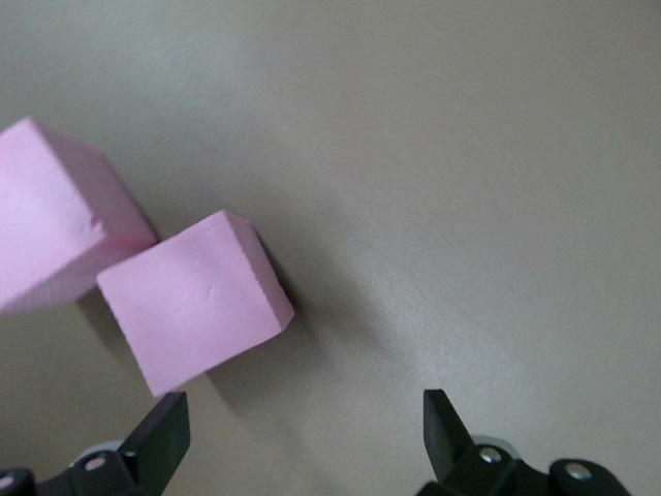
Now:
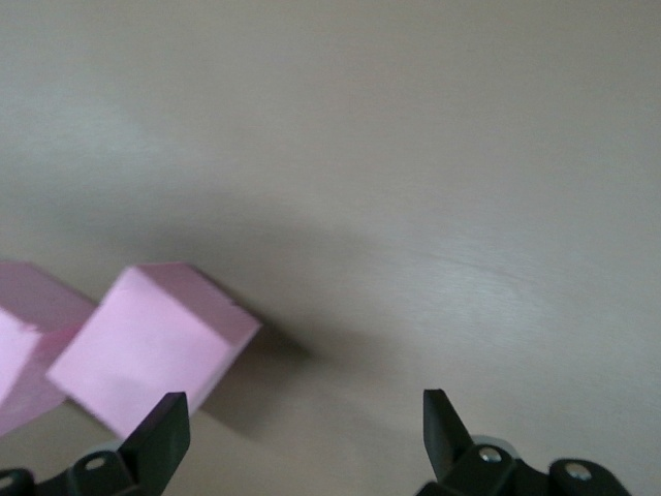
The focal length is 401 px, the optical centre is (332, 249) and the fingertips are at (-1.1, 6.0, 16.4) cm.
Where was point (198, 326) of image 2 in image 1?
[260, 296]
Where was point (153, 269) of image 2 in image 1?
[234, 222]
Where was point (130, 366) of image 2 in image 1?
[177, 304]
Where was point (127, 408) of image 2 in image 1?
[157, 343]
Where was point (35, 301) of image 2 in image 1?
[105, 198]
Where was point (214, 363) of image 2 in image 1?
[258, 337]
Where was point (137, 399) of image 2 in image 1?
[170, 338]
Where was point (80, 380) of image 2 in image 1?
[124, 296]
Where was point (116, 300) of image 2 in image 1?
[192, 236]
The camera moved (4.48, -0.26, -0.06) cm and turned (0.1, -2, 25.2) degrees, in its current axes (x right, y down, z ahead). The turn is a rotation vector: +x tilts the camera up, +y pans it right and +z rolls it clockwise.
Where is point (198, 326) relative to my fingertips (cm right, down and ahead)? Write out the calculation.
Match in image 1: (260, 296)
Lens distortion: small
Without the rotation = (260, 296) rotated by (-0.1, 2, -25.2) degrees = (301, 320)
Disparity in x = 301 - 198 = 103 px
Pixels from centre = 301 - 332 = -31 px
Depth = (focal length * move right - pixels from centre * move ahead) / disparity = (401 * 4.48 - (-31) * (-0.06)) / 103 = (1796.48 - 1.86) / 103 = 1794.62 / 103 = 17.4 cm
Right of the camera = (x - centre x) * depth / focal length = (198 - 332) * 17.4 / 401 = -5.8 cm
Down from the camera = (y - centre y) * depth / focal length = (326 - 249) * 17.4 / 401 = 3.3 cm
Offset = (right, down, depth) - fingertips = (-5.8, 3.3, 17.4) - (-1.1, 6.0, 16.4) = (-4.7, -2.7, 1.0) cm
Between the fingers? no
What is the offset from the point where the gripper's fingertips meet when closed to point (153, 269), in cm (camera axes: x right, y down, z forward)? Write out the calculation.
Match in image 1: (234, 222)
Lens distortion: small
Without the rotation = (234, 222) rotated by (-0.1, 2, -25.2) degrees = (246, 264)
Disparity in x = 246 - 153 = 93 px
Pixels from centre = 246 - 332 = -86 px
Depth = (focal length * move right - pixels from centre * move ahead) / disparity = (401 * 4.48 - (-86) * (-0.06)) / 93 = (1796.48 - 5.16) / 93 = 1791.32 / 93 = 19.3 cm
Right of the camera = (x - centre x) * depth / focal length = (153 - 332) * 19.3 / 401 = -8.6 cm
Down from the camera = (y - centre y) * depth / focal length = (269 - 249) * 19.3 / 401 = 1.0 cm
Offset = (right, down, depth) - fingertips = (-8.6, 1.0, 19.3) - (-1.1, 6.0, 16.4) = (-7.5, -5.0, 2.9) cm
Between the fingers? no
